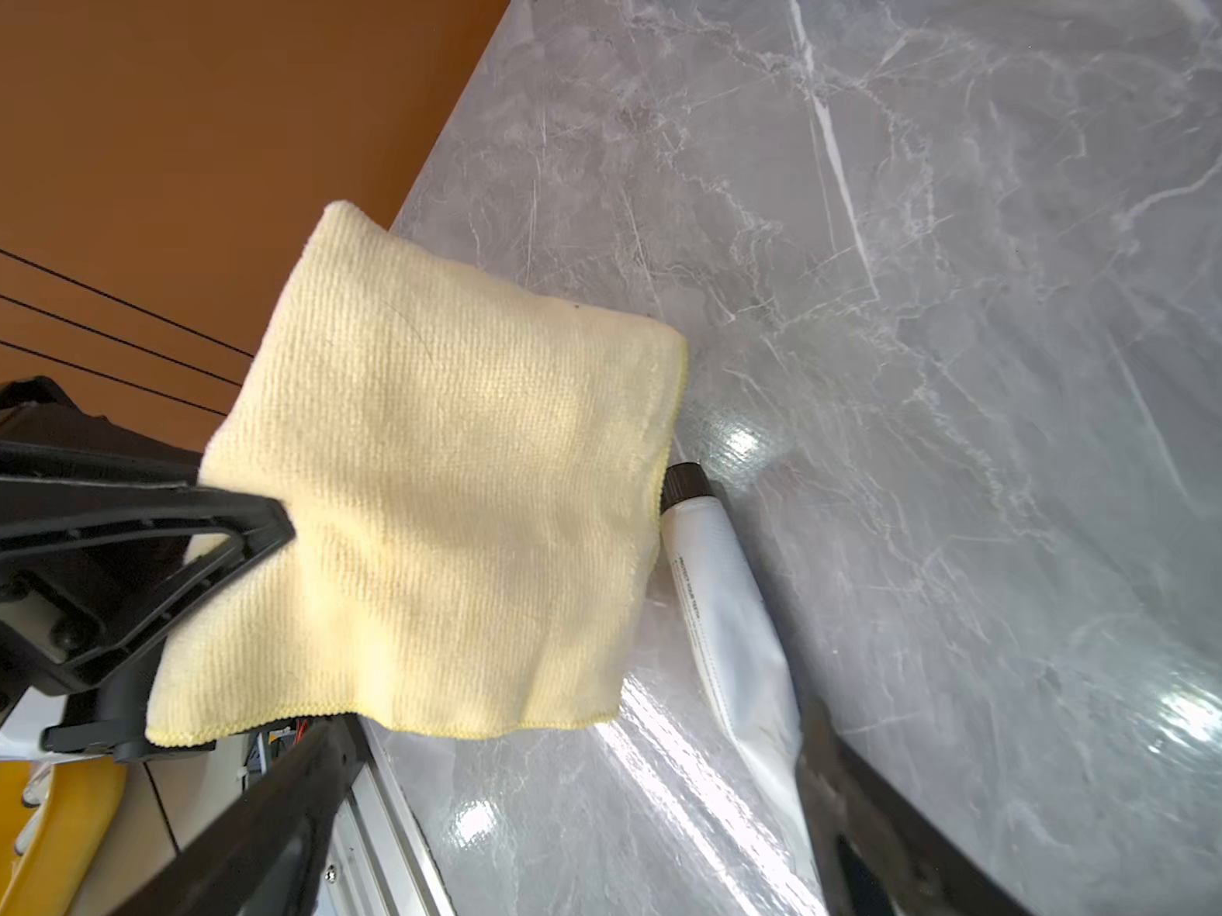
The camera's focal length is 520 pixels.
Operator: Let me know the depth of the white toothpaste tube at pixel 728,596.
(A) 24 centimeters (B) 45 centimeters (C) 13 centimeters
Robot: (A)
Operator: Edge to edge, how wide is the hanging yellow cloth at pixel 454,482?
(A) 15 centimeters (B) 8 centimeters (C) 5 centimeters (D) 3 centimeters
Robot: (A)
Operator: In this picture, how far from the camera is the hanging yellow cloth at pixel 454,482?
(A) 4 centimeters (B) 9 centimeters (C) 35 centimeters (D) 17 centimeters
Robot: (D)
